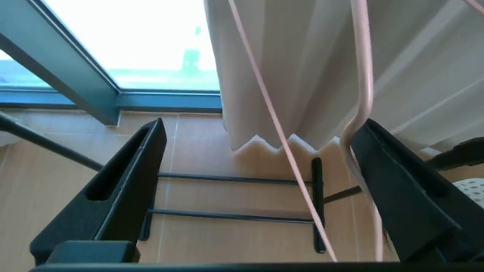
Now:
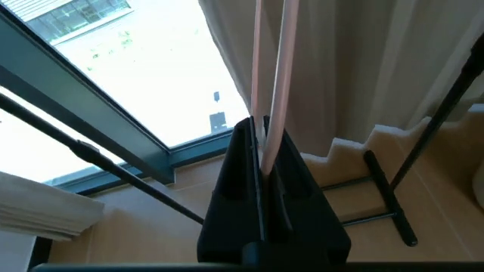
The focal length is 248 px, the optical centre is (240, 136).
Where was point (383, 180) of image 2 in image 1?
[320, 191]
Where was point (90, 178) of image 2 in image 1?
[18, 90]
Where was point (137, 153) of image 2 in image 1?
[76, 86]
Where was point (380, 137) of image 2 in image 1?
[333, 150]
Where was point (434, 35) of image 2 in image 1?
[423, 88]
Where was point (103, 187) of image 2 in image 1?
[32, 106]
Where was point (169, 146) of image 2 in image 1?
[121, 86]
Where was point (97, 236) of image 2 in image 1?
[13, 156]
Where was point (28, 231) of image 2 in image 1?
out of view
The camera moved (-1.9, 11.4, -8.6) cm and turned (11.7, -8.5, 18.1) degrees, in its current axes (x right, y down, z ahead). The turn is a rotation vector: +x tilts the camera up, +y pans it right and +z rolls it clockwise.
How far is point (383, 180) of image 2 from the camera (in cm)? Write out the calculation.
In image 1: (320, 191)
Lens distortion: small
Without the rotation = (320, 191) rotated by (-11.7, 8.5, -18.1) degrees = (393, 214)
Parallax in y = 214 − 180 = 34 px
Pixels from centre = 214 − 136 = 78 px
Depth = (focal length × move down − pixels from centre × move ahead) ÷ parallax = (248 × 11.4 − 78 × (-8.6)) ÷ 34 = (2827.2 − (-670.8)) ÷ 34 = 3498 ÷ 34 = 102.9 cm
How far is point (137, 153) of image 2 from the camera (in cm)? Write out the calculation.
In image 1: (76, 86)
Lens distortion: small
Without the rotation = (76, 86) rotated by (-11.7, 8.5, -18.1) degrees = (125, 182)
Parallax in y = 182 − 153 = 29 px
Pixels from centre = 182 − 136 = 46 px
Depth = (focal length × move down − pixels from centre × move ahead) ÷ parallax = (248 × 11.4 − 46 × (-8.6)) ÷ 29 = (2827.2 − (-395.6)) ÷ 29 = 3222.8 ÷ 29 = 111.1 cm
